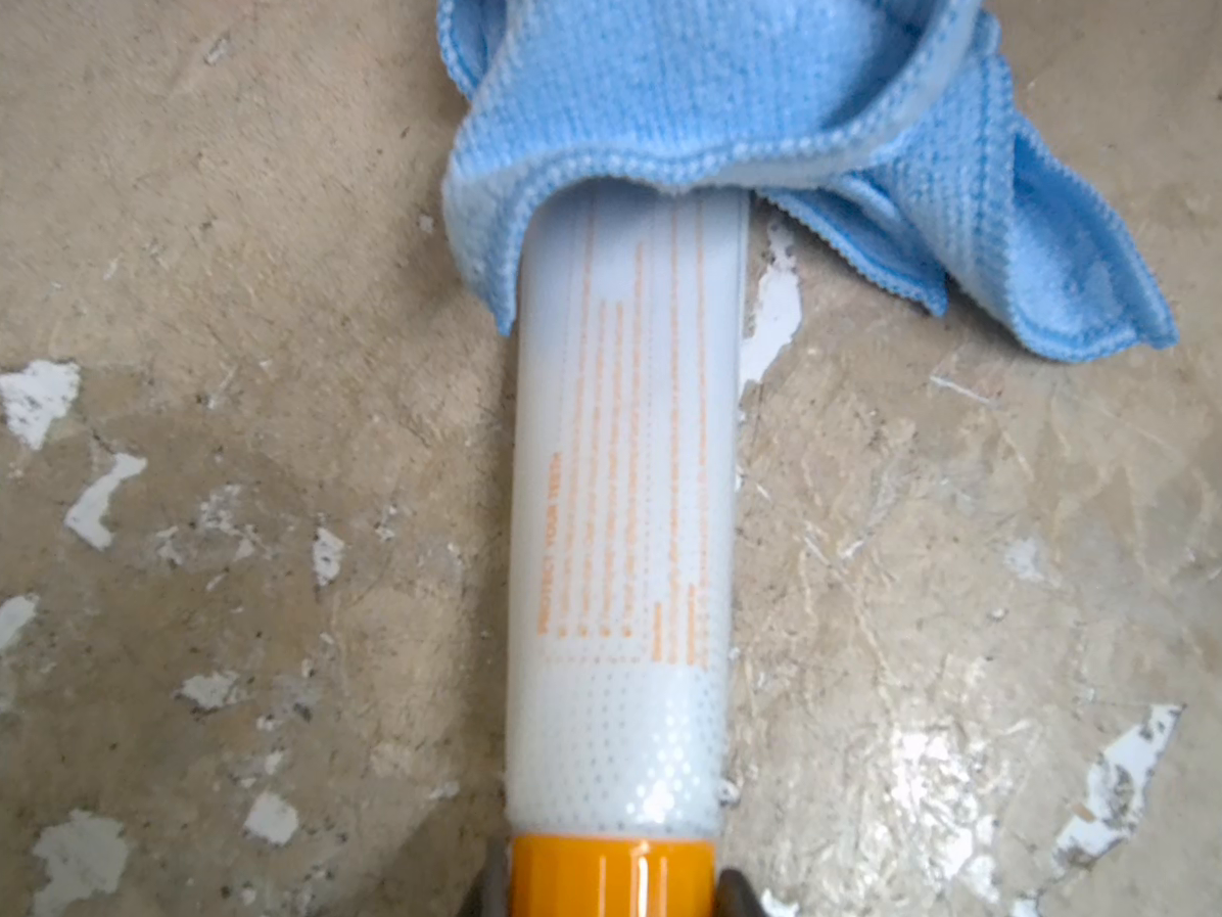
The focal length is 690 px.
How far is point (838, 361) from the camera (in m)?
0.137
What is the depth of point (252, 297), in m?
0.131
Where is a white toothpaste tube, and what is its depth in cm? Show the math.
Pixel: (624, 517)
Opposite edges: (509, 604), (731, 613)
Size in pixels = √((731 − 509)² + (613 − 604)²) = 222 px
True size ≈ 3.2 cm
Depth = focal length × true size ÷ size in pixels = 690 × 3.2 ÷ 222 = 9.9 cm
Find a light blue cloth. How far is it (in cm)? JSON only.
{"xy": [717, 57], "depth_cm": 9.9}
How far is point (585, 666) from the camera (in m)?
0.092
